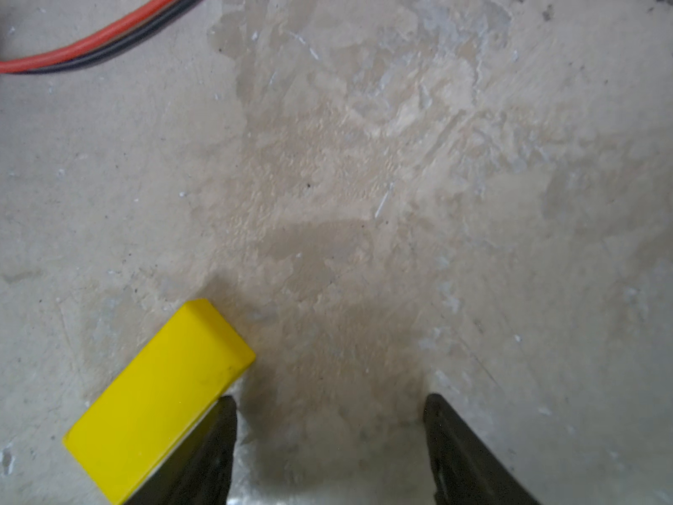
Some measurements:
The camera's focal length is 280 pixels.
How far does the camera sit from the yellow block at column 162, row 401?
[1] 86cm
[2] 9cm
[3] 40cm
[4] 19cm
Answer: [2] 9cm
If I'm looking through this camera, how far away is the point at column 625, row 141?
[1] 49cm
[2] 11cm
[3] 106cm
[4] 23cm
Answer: [2] 11cm
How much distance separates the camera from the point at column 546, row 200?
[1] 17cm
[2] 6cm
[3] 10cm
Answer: [3] 10cm
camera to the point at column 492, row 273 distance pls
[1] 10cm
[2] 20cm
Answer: [1] 10cm
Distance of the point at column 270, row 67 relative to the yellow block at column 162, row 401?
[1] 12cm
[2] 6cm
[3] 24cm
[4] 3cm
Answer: [1] 12cm
